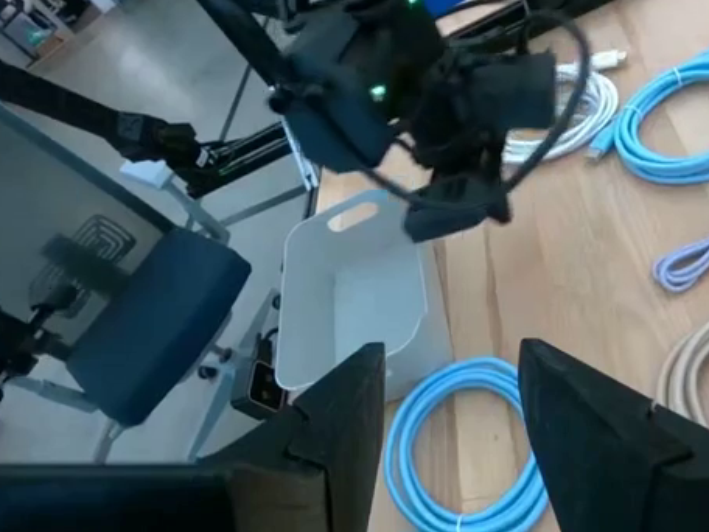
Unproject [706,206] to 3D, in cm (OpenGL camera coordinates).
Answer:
(28.2, 4.8, -37.5)

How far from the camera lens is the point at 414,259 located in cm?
52.8

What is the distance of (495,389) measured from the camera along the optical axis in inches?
15.13

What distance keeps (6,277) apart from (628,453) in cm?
161.7

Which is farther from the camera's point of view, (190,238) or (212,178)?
(190,238)

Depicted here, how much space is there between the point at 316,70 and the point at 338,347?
12.60 inches

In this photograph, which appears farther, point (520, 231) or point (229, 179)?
point (229, 179)

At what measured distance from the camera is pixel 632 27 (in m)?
0.537

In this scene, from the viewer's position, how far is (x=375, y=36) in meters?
0.280

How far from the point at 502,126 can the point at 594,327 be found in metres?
0.171

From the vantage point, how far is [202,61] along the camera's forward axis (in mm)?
4070

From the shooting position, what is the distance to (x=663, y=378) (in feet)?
1.065

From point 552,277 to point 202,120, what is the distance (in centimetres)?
330.6

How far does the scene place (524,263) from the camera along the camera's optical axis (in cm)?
44.5

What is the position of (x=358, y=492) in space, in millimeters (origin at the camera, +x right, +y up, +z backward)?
(1, -34, -75)

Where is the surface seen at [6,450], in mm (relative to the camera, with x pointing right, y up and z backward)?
(-1629, -870, -2489)

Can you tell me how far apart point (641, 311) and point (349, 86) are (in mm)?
273

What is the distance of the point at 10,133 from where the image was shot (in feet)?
4.316

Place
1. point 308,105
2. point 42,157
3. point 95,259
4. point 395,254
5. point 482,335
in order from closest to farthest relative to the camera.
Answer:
1. point 308,105
2. point 482,335
3. point 395,254
4. point 42,157
5. point 95,259

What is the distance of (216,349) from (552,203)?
1.390 m

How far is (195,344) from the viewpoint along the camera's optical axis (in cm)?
128.4

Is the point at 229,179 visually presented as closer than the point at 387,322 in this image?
No

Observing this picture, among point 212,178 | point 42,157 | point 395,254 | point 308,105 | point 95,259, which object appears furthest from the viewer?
point 95,259
